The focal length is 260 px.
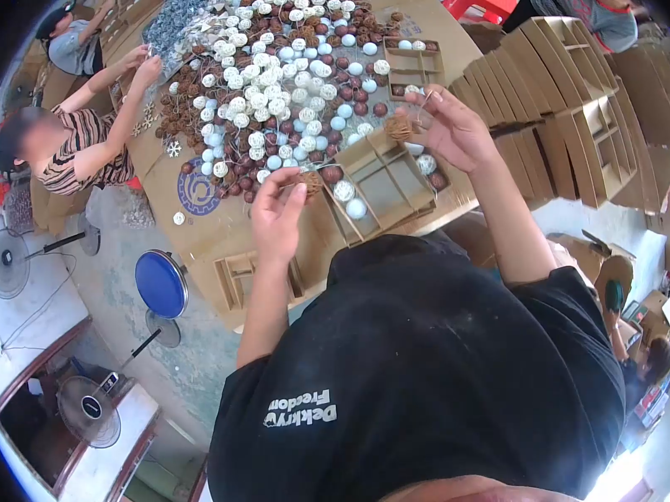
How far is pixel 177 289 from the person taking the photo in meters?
0.926

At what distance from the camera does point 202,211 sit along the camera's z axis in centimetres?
72.5

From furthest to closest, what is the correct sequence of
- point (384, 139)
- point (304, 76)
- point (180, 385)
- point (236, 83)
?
point (180, 385) → point (304, 76) → point (236, 83) → point (384, 139)

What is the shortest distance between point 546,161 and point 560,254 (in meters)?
0.644

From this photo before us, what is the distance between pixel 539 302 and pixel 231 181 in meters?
0.748

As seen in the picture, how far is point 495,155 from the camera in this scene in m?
0.287

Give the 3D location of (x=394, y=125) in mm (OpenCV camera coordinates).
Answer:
(74, -164, 299)

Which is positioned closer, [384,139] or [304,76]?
[384,139]

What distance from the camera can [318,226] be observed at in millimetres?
713

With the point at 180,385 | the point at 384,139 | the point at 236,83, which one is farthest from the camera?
the point at 180,385

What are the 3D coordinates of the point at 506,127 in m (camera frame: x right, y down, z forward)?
(0.385, -0.293, 0.443)

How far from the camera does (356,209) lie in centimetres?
48.3

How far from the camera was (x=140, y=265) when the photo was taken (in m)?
0.927

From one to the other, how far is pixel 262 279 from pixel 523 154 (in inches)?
23.06

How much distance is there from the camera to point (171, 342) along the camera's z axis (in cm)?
169.2

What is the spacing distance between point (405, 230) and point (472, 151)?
0.414 meters

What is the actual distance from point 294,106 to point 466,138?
472 millimetres

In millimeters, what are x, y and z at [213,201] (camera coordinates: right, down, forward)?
(-369, -153, 715)

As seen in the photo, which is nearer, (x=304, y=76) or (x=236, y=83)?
(x=236, y=83)

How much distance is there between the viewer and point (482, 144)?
0.918 feet

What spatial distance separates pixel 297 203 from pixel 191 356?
2016mm

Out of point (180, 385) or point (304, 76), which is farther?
point (180, 385)

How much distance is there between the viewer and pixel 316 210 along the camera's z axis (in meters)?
0.707
